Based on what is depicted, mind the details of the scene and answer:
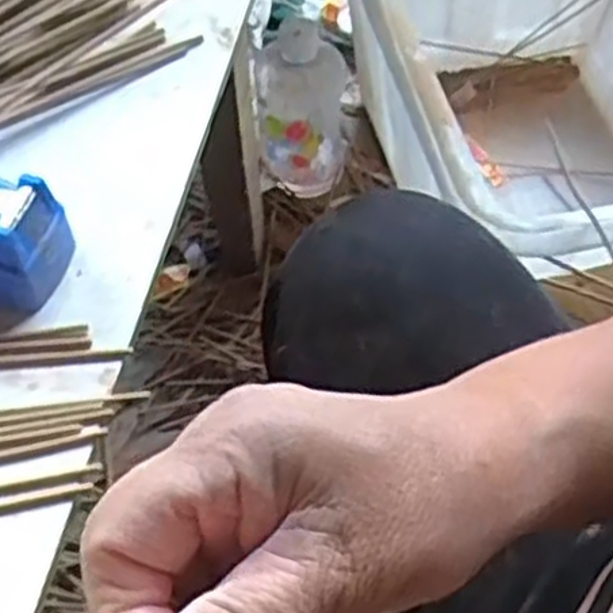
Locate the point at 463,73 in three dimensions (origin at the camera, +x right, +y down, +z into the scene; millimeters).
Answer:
(190, -278, 1155)

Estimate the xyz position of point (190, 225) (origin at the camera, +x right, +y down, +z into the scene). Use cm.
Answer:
(-12.3, -8.5, 103.1)

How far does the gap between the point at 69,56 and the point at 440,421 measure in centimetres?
42.7

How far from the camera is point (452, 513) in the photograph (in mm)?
212

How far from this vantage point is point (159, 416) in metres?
0.910

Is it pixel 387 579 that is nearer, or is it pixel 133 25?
pixel 387 579

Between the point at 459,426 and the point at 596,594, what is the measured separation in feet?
0.229

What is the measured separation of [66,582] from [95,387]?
442 millimetres

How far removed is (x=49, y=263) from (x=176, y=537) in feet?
0.939

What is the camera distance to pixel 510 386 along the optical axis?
0.813ft

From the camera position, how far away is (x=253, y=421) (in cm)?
20.8

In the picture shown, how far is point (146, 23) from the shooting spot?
23.29 inches

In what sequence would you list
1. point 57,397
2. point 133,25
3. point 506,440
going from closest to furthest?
point 506,440, point 57,397, point 133,25

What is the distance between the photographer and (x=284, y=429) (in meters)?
0.207

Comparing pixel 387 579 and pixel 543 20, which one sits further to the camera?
pixel 543 20

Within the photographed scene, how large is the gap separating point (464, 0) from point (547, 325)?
30.68 inches

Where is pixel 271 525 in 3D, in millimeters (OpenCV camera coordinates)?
(-8, 48, 208)

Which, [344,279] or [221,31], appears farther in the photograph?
[221,31]

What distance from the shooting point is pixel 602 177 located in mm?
1072

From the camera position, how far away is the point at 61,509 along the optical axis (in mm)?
413

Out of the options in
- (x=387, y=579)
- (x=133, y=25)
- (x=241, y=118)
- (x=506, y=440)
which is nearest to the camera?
(x=387, y=579)

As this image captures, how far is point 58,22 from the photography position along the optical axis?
575 mm

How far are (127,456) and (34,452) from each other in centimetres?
46.4
